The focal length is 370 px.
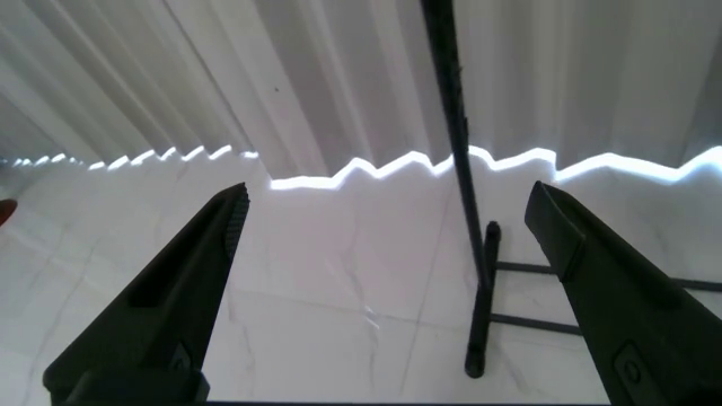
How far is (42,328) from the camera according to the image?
1.239 meters

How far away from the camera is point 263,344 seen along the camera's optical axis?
3.136 ft

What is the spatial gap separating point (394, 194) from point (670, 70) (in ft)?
2.450

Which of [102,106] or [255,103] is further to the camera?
[102,106]

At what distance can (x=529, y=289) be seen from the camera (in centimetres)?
86.4

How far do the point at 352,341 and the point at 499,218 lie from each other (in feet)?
1.700

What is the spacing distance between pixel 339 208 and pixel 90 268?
0.976 metres

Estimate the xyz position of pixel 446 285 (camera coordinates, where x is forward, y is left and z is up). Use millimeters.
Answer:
(923, -225, -204)

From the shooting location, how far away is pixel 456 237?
3.311 ft

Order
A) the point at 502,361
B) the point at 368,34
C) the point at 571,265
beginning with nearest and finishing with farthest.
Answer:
the point at 571,265 → the point at 502,361 → the point at 368,34

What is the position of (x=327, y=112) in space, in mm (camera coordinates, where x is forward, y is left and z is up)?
(1198, 95, 304)

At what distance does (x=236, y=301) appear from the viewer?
1.068 meters

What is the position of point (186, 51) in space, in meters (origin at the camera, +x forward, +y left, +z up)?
(1.187, 0.555, 0.503)

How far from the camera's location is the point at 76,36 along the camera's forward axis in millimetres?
1322

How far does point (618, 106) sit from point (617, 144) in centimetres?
11.2

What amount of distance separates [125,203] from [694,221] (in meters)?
1.928

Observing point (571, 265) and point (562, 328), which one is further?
point (562, 328)

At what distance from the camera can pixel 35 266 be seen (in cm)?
147.3

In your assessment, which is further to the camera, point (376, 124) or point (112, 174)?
point (112, 174)

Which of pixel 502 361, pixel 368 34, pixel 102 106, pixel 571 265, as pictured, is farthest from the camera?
pixel 102 106

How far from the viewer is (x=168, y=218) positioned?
4.618 feet

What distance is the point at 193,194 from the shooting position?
1.464m

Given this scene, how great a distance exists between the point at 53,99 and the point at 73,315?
101.9 centimetres
